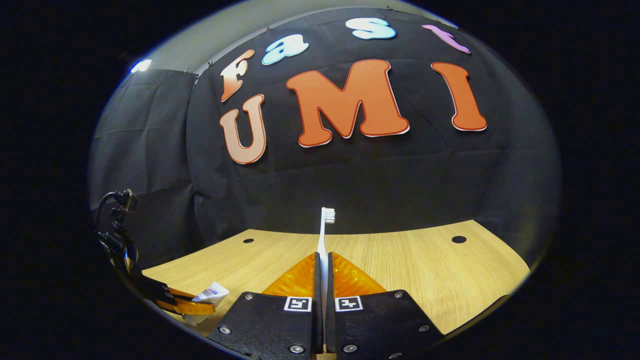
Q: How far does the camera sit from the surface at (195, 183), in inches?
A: Its depth is about 29.1 in.
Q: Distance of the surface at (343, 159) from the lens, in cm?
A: I'd say 50.9 cm.
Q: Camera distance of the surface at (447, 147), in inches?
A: Looks like 14.3 in.
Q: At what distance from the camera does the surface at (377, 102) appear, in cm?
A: About 39.7 cm.
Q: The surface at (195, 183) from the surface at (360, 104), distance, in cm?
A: My estimate is 96.9 cm.
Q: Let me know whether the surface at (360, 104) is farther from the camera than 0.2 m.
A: yes
